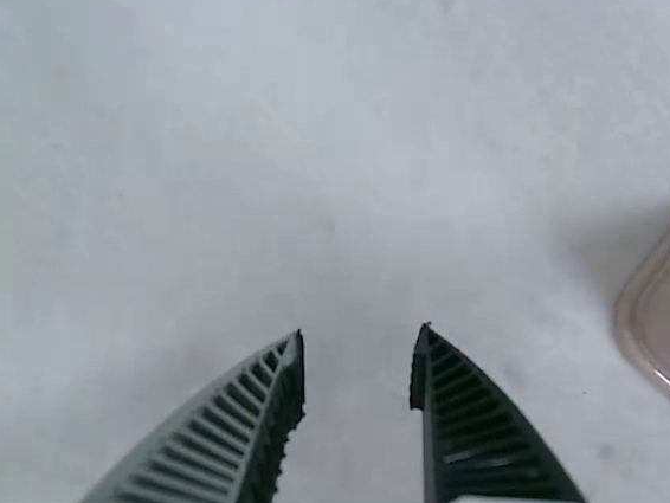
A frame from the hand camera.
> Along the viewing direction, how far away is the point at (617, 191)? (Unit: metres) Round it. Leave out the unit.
0.17
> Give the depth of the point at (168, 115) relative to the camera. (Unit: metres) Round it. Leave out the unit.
0.17
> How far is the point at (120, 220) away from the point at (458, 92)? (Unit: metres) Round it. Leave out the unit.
0.11
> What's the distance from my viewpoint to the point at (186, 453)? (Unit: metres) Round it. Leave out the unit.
0.09
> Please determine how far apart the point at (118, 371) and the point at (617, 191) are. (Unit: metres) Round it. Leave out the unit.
0.16
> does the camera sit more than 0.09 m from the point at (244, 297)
Yes.
